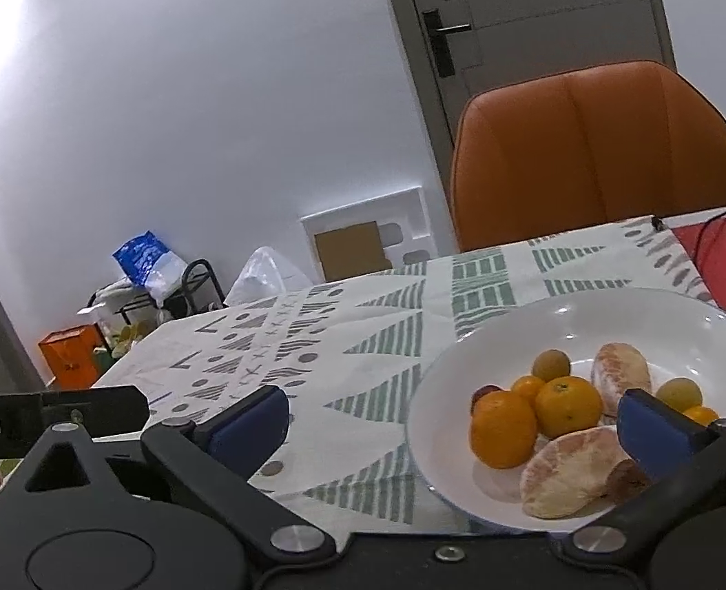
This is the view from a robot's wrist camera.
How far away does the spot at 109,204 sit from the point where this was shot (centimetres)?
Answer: 209.9 cm
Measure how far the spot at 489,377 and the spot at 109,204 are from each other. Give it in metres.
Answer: 2.203 m
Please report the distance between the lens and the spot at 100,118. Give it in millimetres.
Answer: 1933 mm
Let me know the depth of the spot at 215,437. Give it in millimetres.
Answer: 101 mm
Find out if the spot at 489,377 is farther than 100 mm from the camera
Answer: Yep
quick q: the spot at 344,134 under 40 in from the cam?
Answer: Nope
